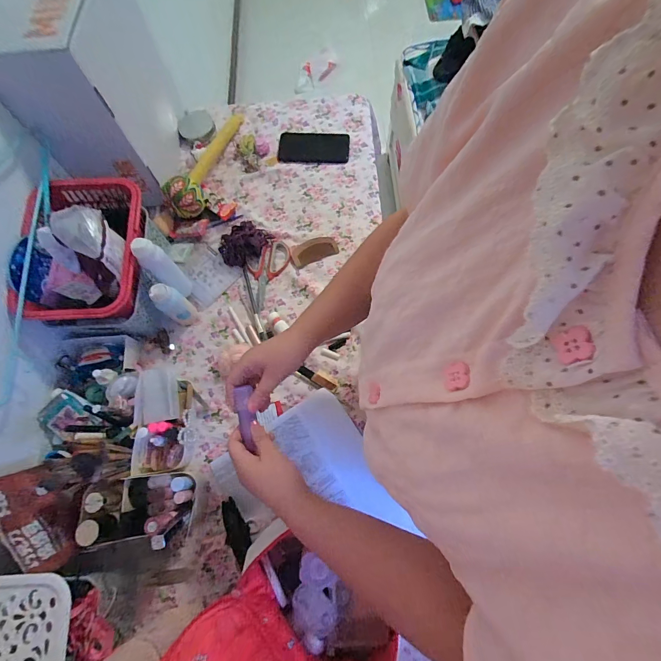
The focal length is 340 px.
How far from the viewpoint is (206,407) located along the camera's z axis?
59.1cm

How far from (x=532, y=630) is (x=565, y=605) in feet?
0.099

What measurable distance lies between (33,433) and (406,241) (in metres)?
0.628

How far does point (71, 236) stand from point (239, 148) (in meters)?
0.434

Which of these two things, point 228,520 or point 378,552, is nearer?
point 378,552

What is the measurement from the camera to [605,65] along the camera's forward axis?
131 millimetres

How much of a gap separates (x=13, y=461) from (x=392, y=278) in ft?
2.046

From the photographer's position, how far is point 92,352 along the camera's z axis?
0.592 metres

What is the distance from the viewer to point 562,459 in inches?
5.58

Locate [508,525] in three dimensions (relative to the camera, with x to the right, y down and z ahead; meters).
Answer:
(0.088, 0.096, 0.166)

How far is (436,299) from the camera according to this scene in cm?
21.2

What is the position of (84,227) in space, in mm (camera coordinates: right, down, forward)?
(-333, -138, 457)

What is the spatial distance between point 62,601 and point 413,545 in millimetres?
378

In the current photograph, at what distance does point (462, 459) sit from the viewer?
0.184 m

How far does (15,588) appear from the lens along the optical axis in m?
0.365

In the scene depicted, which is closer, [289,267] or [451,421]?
[451,421]

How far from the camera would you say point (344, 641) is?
42.1 cm

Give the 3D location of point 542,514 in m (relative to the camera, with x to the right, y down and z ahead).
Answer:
(0.095, 0.082, 0.151)

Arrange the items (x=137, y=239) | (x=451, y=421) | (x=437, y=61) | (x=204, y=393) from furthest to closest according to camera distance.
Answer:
(x=437, y=61)
(x=204, y=393)
(x=137, y=239)
(x=451, y=421)

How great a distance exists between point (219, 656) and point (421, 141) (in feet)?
1.829

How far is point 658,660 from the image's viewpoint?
0.115 metres

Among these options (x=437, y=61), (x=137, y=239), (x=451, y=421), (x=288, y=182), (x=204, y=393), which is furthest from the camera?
(x=437, y=61)

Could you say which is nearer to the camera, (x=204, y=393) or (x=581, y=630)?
(x=581, y=630)
